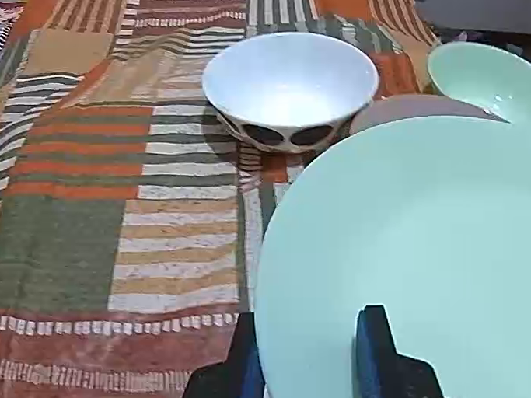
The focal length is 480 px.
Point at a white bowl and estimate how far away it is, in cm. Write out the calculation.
Location: (290, 97)
Endpoints: (203, 92), (375, 92)
Size in the image = 375 − 203 = 172 px
True size ≈ 13.9 cm
Depth = focal length × true size ÷ size in the image = 480 × 13.9 ÷ 172 = 38.8 cm
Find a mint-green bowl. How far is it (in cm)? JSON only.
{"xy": [496, 85], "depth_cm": 47.3}
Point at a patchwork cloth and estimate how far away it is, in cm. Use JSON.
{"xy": [68, 260], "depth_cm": 29.2}
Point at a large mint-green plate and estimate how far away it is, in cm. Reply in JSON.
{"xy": [496, 291], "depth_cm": 14.7}
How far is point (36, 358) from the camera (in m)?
0.24
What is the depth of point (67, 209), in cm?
32.1
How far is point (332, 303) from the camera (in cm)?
12.1
